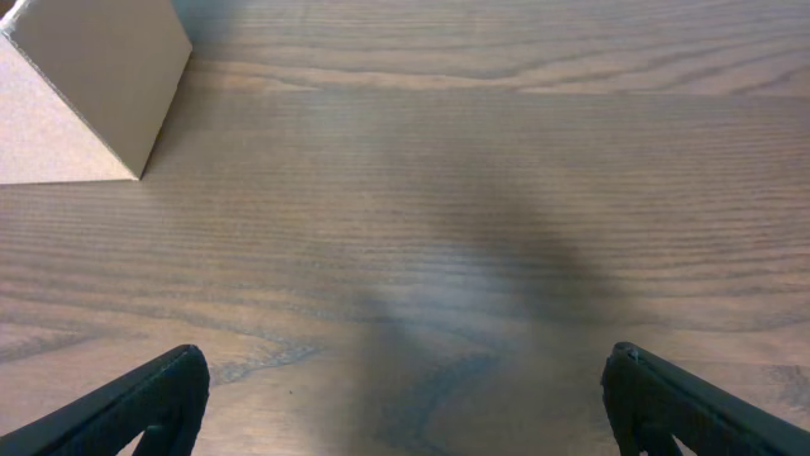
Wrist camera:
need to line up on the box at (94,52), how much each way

Left by 16.2 centimeters, up by 6.5 centimeters

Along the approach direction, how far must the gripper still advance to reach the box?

15.8 centimeters

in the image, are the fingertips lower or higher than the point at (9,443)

Higher

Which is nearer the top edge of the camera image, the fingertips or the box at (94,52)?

The box at (94,52)

